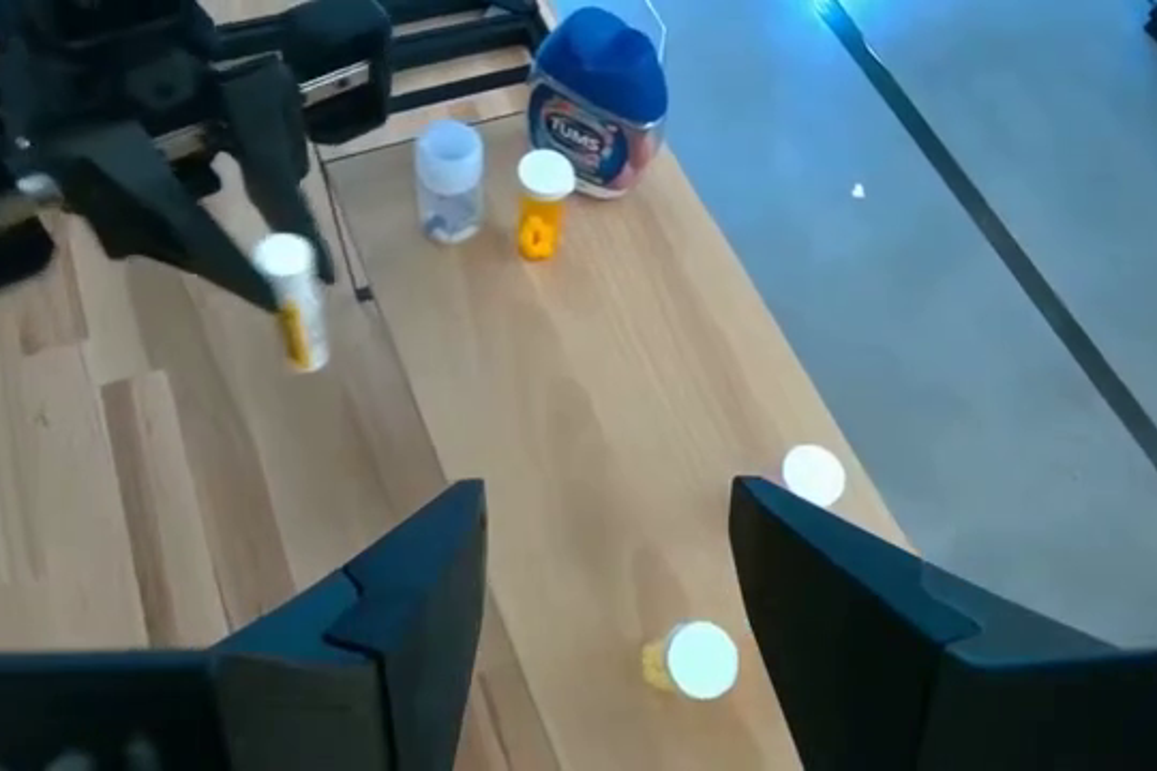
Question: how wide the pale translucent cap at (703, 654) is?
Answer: 0.026 m

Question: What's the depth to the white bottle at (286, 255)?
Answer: 0.233 m

